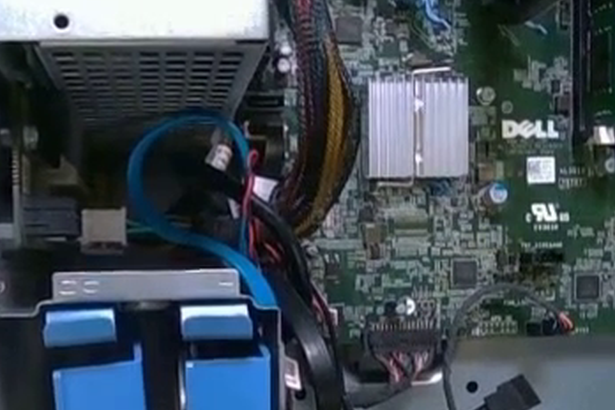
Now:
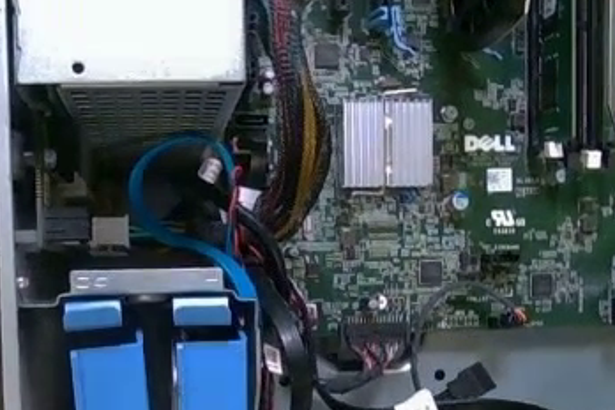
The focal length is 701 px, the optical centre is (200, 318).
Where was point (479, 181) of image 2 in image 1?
[519, 171]
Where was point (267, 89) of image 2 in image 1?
[283, 66]
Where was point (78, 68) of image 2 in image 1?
[62, 21]
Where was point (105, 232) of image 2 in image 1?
[97, 227]
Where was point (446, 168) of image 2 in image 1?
[482, 157]
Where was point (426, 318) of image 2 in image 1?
[459, 325]
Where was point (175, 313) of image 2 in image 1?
[183, 324]
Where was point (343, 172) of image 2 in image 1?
[368, 160]
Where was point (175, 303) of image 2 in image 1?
[184, 312]
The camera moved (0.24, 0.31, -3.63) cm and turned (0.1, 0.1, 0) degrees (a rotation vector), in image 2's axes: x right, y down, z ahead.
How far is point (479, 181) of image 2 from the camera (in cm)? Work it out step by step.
Same point in image 1: (519, 171)
Lens distortion: small
Without the rotation = (519, 171) rotated by (-0.1, -0.1, 0) degrees = (517, 172)
Disparity in x = 517 - 479 = 38 px
Pixels from centre = 517 - 200 = 317 px
Depth = (focal length * move right - pixels from centre * move ahead) / disparity = (701 * 0.24 - 317 * (-3.63)) / 38 = (168.24 - (-1150.71)) / 38 = 1318.95 / 38 = 34.7 cm
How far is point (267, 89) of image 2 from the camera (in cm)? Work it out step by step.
Same point in image 1: (283, 66)
Lens distortion: small
Without the rotation = (283, 66) rotated by (-0.1, -0.1, 0) degrees = (282, 67)
Disparity in y = 67 - 89 = -22 px
Pixels from centre = 67 - 318 = -251 px
Depth = (focal length * move down - pixels from centre * move ahead) / disparity = (701 * 0.31 - (-251) * (-3.63)) / (-22) = (217.31 - 911.13) / (-22) = -693.82 / (-22) = 31.5 cm
